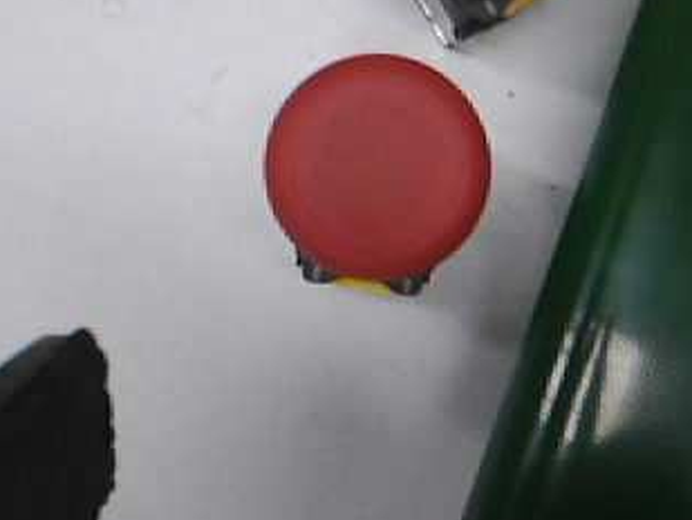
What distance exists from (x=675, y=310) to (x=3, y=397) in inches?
4.78

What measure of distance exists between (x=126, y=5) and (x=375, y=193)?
10.7cm

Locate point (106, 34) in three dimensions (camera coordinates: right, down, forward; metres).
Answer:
(-0.056, -0.053, 0.259)

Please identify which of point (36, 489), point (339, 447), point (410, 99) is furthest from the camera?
point (339, 447)

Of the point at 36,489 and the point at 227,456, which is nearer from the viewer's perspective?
the point at 36,489

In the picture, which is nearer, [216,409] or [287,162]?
[287,162]

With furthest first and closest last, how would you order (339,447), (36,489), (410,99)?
1. (339,447)
2. (410,99)
3. (36,489)

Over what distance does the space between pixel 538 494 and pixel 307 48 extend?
0.399ft

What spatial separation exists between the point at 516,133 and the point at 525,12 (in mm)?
30

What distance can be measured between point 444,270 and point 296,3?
0.238 ft

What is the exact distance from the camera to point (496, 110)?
25.7 centimetres

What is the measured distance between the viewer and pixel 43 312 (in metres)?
0.257

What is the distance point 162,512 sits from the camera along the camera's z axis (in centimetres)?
25.4

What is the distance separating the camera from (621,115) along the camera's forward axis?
0.633 feet

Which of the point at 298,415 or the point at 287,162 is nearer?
the point at 287,162

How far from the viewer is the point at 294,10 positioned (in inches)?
10.20

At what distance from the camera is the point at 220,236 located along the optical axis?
10.11 inches

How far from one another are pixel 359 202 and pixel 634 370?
0.181 feet

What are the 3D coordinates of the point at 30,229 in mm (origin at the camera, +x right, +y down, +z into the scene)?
(-72, -7, 257)

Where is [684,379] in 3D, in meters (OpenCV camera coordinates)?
(0.058, 0.020, 0.187)

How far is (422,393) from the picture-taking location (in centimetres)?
25.4

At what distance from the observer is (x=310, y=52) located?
10.18 inches

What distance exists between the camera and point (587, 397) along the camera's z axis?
0.188 metres
